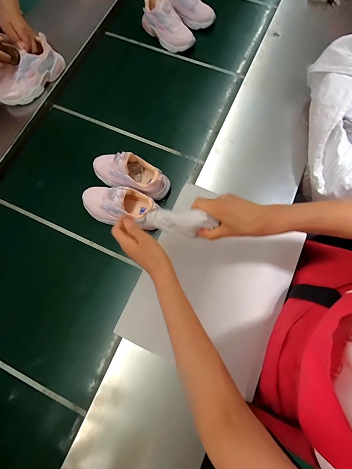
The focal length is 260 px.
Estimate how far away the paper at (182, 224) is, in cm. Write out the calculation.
Opposite edges: (145, 222), (218, 224)
Physical size across the view ≈ 12.6 cm
Size in pixels = sqrt((218 - 145)^2 + (224 - 222)^2) = 73 px
Depth = focal length * physical size / size in pixels = 260 * 12.6 / 73 = 44.9 cm
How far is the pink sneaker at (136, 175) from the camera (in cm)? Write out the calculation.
Opposite edges: (93, 161), (170, 186)
Physical size across the view ≈ 20.1 cm
Size in pixels = sqrt((170 - 93)^2 + (186 - 161)^2) = 81 px
Depth = focal length * physical size / size in pixels = 260 * 20.1 / 81 = 64.5 cm
